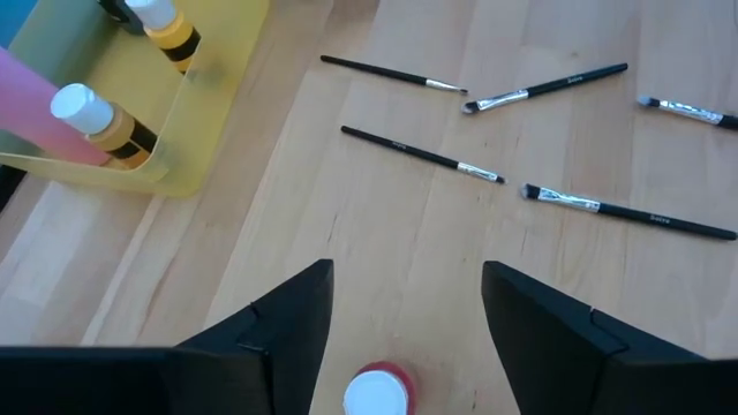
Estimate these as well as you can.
(1) Is the gripper going to be short of the white-capped red bottle @ (378, 391) even after moving 0.53in in the direction it points?
Solution: Yes.
(2) The gripper should point straight at the white-capped red bottle @ (378, 391). How far must it move in each in-plane direction? (Unit: inches) Number only. Use signs: + is right and down.
Solution: -0.3, +2.8
